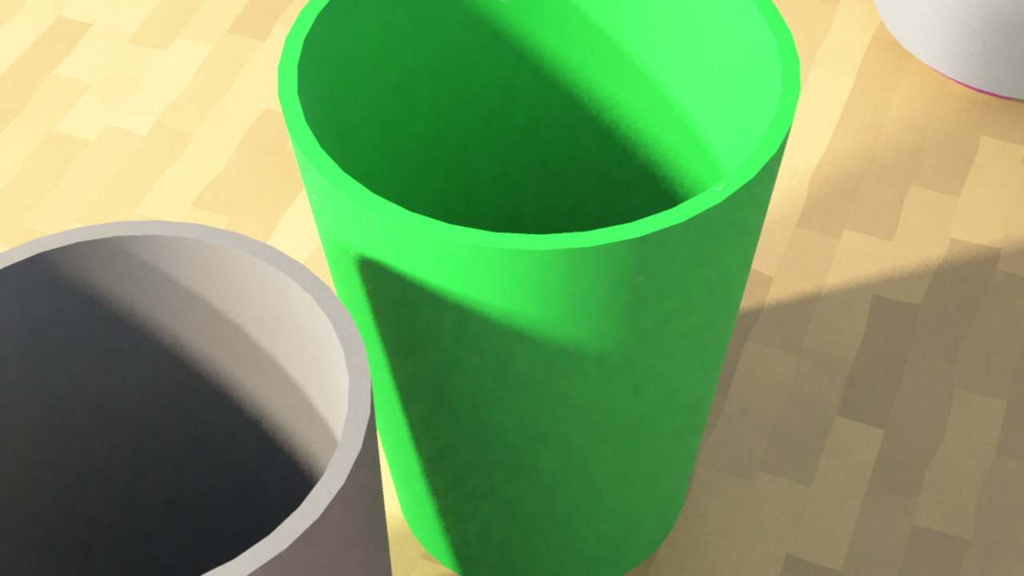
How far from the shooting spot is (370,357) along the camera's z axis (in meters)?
0.310

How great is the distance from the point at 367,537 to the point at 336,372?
25 mm

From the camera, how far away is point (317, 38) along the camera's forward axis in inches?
11.89

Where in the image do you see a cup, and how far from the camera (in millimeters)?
(546, 335), 281 millimeters

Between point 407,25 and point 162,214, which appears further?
point 162,214

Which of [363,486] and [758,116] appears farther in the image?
[758,116]

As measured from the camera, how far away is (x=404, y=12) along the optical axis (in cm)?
32.0

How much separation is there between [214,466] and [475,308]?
60 mm

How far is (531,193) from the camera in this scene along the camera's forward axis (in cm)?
35.5

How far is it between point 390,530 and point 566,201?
0.071m

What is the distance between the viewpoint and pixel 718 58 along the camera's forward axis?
0.315 meters

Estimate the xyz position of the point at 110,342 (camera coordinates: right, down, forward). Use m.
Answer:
(-0.061, 0.008, 0.285)

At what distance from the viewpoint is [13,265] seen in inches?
10.48

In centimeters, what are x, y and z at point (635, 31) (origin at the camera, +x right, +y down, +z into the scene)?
(2.2, -4.5, 32.7)

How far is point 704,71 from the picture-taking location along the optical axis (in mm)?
320

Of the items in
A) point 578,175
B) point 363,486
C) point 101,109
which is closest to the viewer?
point 363,486

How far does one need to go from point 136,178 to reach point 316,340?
17.3cm

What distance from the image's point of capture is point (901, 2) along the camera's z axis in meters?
0.441
